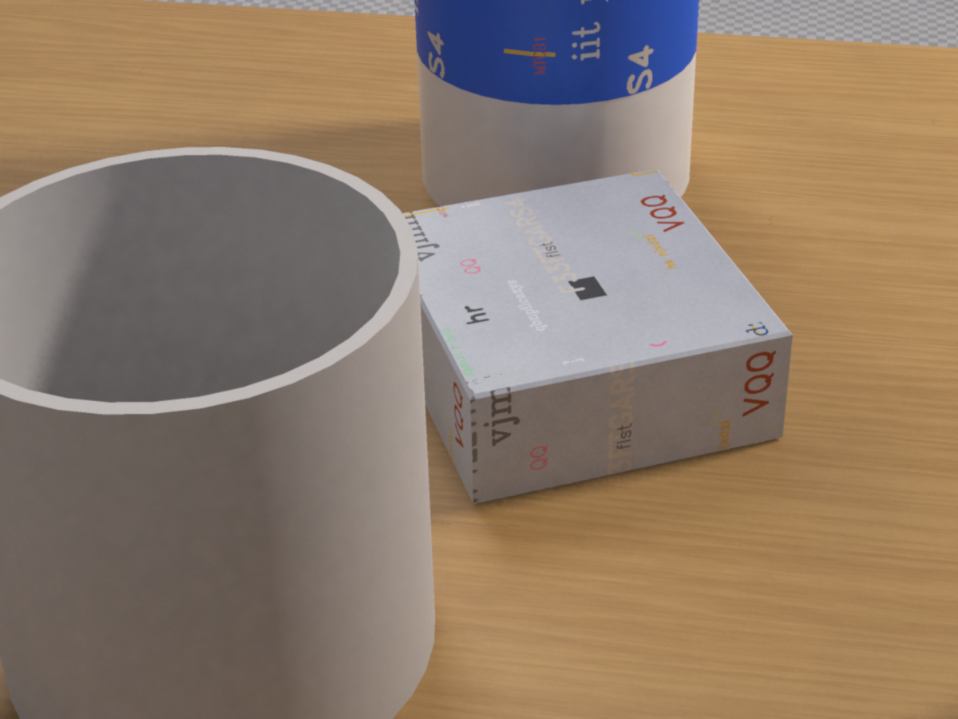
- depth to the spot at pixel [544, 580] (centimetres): 36.6
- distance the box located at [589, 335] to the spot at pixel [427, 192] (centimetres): 12.5
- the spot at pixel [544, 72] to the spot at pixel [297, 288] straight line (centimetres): 12.4
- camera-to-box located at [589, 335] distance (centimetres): 38.6
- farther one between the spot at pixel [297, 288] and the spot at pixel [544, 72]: spot at pixel [544, 72]
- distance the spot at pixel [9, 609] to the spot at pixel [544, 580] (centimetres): 11.0
